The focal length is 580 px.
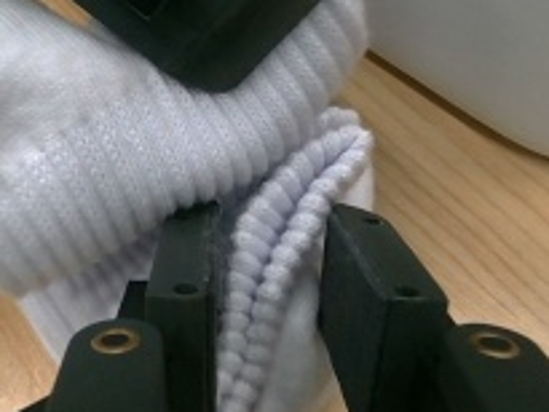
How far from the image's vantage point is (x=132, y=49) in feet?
0.301

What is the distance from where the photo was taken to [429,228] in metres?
0.140

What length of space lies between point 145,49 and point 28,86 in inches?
0.73

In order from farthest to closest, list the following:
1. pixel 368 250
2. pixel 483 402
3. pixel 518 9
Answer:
pixel 518 9, pixel 368 250, pixel 483 402

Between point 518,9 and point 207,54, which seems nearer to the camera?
point 207,54

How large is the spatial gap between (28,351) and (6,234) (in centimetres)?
5.5

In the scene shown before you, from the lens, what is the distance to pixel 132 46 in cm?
8.9

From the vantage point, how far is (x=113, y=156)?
9.0cm

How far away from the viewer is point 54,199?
86 mm

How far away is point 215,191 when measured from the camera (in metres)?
0.091

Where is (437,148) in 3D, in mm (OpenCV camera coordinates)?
(41, -14, 152)

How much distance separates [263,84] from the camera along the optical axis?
98 mm

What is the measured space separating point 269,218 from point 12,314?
0.073m

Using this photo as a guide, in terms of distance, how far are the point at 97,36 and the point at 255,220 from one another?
0.039 meters

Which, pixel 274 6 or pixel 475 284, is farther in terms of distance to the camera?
pixel 475 284

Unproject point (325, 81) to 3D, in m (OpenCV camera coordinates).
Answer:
(0.009, -0.021, 0.103)

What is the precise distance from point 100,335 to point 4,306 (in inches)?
3.10

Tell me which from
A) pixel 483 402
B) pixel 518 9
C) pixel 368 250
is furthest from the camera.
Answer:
pixel 518 9

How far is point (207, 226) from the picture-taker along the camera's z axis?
87mm

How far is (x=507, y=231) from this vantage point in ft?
0.457

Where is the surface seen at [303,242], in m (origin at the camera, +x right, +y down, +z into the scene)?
(0.005, 0.006, 0.098)

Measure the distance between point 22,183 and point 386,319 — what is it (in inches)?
2.18
